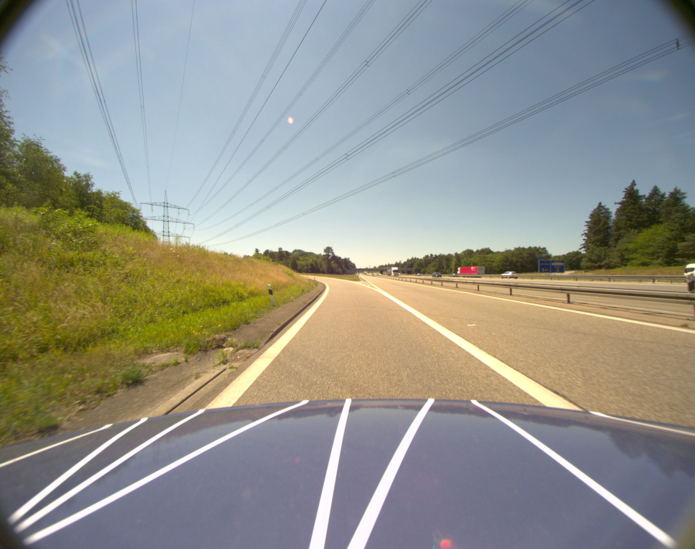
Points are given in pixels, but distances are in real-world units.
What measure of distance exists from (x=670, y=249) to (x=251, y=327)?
107m

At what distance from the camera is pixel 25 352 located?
3844 millimetres

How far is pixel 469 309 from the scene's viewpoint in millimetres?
11021

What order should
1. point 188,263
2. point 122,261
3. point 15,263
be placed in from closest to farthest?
point 15,263
point 122,261
point 188,263

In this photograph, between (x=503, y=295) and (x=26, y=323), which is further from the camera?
(x=503, y=295)

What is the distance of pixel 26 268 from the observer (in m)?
6.13

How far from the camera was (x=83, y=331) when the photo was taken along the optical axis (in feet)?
15.3

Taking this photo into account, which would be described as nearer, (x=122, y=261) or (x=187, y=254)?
(x=122, y=261)

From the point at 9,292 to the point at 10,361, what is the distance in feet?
10.1

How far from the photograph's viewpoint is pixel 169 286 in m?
9.27

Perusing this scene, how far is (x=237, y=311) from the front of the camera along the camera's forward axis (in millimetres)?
9116

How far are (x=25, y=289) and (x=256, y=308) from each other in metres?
5.45

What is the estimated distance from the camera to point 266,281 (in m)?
17.9

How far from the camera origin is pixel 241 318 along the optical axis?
8043 mm

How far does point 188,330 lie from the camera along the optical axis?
6011 mm

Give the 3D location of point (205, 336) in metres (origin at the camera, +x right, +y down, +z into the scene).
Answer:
(-3.34, 1.39, 5.68)

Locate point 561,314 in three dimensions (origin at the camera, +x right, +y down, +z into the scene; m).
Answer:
(7.90, 1.40, 9.08)

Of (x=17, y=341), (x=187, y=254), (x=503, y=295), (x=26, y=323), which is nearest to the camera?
(x=17, y=341)

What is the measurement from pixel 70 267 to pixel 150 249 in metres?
4.91

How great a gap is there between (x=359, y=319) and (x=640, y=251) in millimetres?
116671

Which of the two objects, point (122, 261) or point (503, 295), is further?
point (503, 295)

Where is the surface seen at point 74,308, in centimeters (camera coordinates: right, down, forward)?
(-640, 73, 569)

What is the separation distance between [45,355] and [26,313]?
62.2 inches
